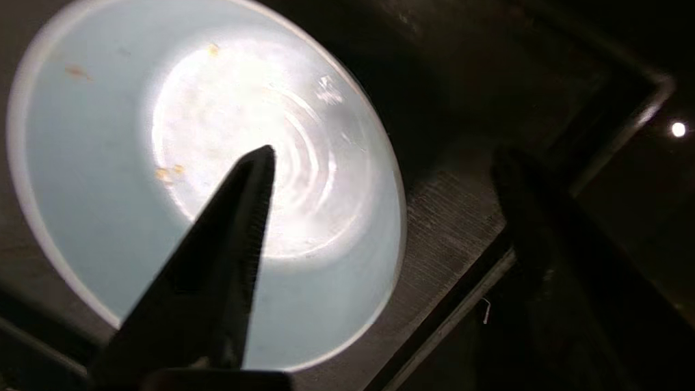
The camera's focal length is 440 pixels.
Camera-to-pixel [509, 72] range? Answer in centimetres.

Approximately 14.3 cm.

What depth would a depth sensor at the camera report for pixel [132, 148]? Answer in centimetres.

Maybe 15.4 cm.

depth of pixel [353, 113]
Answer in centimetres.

Roughly 15.7 cm.

